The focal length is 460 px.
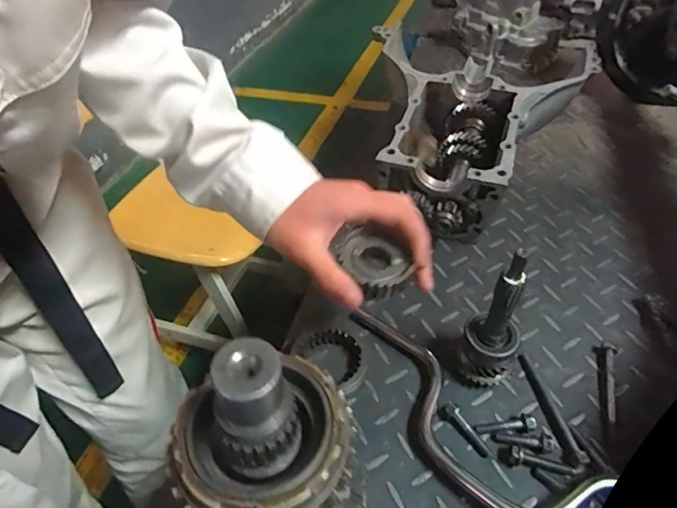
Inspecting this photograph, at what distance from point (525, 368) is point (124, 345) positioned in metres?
0.44

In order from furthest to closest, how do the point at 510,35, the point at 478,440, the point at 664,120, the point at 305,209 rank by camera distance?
the point at 510,35
the point at 664,120
the point at 478,440
the point at 305,209

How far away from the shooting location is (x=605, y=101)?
0.76 m

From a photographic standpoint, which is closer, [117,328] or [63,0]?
[63,0]

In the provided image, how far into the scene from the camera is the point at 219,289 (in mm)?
945

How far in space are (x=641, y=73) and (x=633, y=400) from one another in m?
0.55

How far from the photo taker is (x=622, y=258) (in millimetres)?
516

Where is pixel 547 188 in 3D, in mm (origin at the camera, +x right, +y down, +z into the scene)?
(273, -85, 609)

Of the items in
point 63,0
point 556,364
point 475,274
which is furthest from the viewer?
point 475,274

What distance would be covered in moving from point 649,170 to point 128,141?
25.87 inches

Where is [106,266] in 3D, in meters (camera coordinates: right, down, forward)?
(-0.258, 0.014, 0.517)

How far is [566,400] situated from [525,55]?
0.66 m

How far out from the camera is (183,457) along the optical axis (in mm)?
128

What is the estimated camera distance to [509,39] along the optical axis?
83.1 centimetres

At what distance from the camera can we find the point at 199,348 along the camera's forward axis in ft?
3.71

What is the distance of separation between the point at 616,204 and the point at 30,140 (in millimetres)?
620

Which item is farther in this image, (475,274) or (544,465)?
(475,274)

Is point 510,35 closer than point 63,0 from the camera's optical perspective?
No

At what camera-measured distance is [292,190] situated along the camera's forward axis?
0.35 metres

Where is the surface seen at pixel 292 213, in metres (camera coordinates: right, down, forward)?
(-0.034, -0.030, 0.342)

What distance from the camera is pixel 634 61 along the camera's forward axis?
708 millimetres

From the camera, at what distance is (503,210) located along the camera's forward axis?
577 millimetres

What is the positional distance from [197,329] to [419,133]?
29.87 inches
